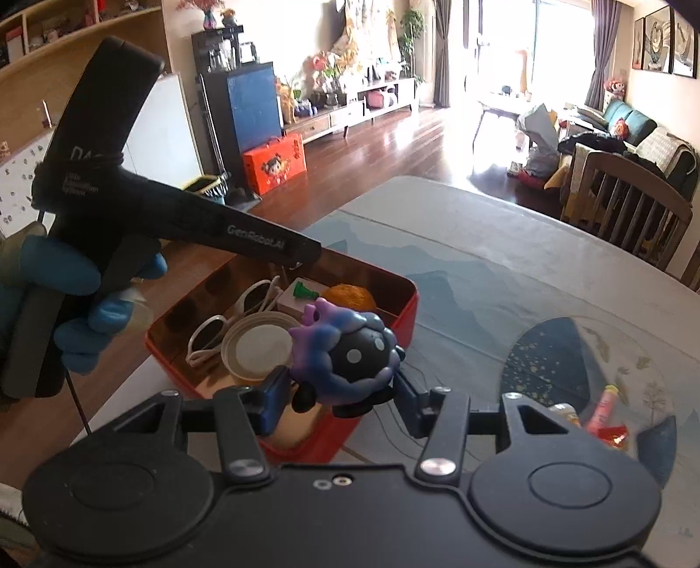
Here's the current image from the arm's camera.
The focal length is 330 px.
Taking the spot at <261, 126> as the closer one, how much farther is the spot at <349, 147>?
=> 0.81 meters.
how far away is the spot at <151, 358> from the camera in this shot
=> 0.31 meters.
Please report the distance between the lens and the spot at <455, 99>.
=> 3.92 meters.
